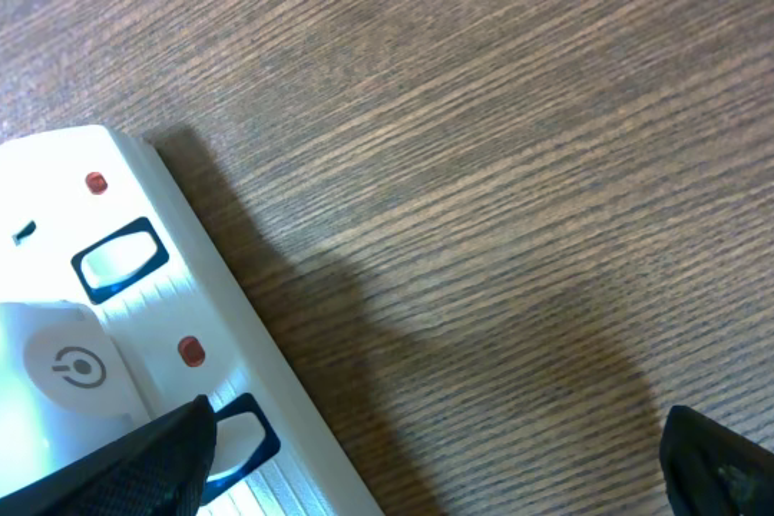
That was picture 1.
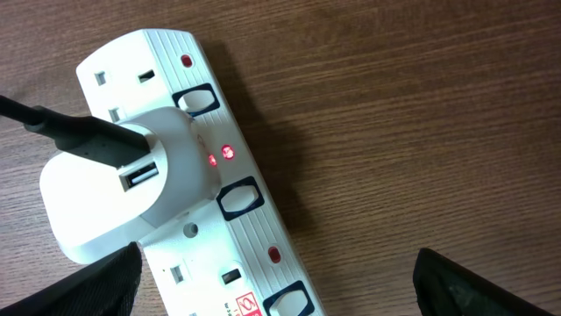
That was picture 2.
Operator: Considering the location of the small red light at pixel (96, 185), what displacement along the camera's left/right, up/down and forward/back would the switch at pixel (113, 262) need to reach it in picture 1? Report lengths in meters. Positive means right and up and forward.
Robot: [-0.010, 0.020, 0.007]
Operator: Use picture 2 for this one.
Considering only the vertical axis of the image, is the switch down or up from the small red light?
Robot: down
